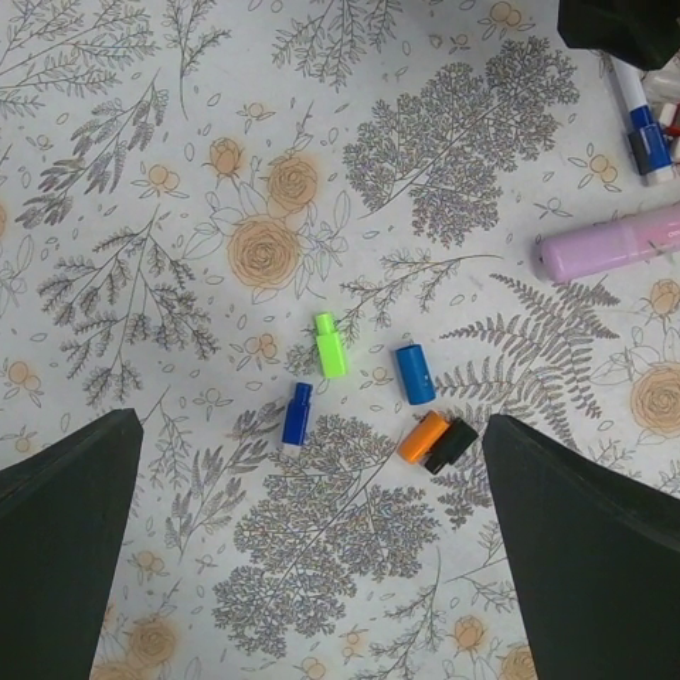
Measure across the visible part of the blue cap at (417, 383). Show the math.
Physical size: about 3.1 cm
Edge pixels: (406, 348), (424, 403)
Apparent size = sqrt((424 - 406)^2 + (403 - 348)^2) = 58 px
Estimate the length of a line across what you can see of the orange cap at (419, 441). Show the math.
Physical size: about 3.0 cm
Edge pixels: (404, 458), (441, 417)
Apparent size = sqrt((441 - 404)^2 + (458 - 417)^2) = 55 px
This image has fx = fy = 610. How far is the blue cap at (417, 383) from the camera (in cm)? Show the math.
Distance from the camera = focal length * physical size / apparent size = 610 * 3.1 / 58 = 32.6 cm
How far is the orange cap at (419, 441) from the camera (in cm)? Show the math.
Distance from the camera = focal length * physical size / apparent size = 610 * 3.0 / 55 = 33.3 cm
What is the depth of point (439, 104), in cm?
32.5
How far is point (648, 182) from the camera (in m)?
0.324
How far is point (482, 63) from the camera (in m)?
0.322
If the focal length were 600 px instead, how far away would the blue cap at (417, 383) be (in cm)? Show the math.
Distance from the camera = focal length * physical size / apparent size = 600 * 3.1 / 58 = 32.1 cm
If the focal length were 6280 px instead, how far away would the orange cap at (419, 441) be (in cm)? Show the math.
Distance from the camera = focal length * physical size / apparent size = 6280 * 3.0 / 55 = 342.5 cm
